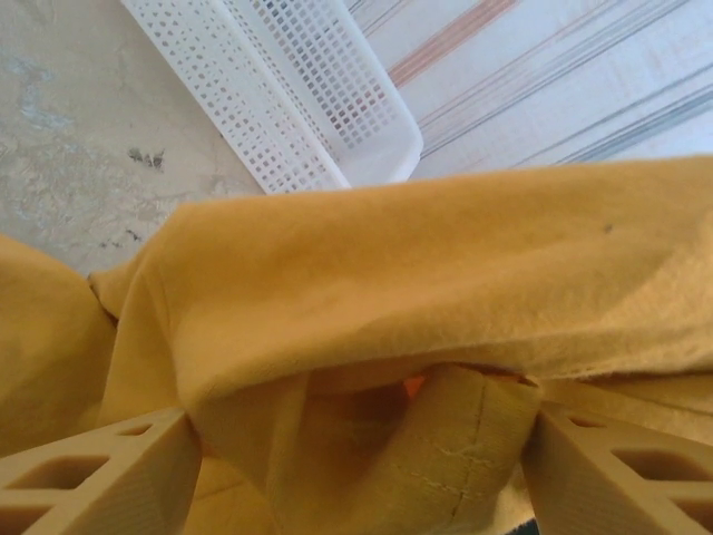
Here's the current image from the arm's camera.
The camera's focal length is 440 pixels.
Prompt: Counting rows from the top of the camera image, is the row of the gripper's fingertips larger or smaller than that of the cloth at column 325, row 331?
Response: larger

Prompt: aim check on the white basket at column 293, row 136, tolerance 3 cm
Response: no

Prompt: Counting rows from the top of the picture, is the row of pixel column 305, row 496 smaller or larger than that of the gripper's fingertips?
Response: larger

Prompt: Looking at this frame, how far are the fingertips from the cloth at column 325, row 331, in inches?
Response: 1.1 in

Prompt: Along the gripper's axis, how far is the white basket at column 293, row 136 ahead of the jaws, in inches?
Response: 12.2 in

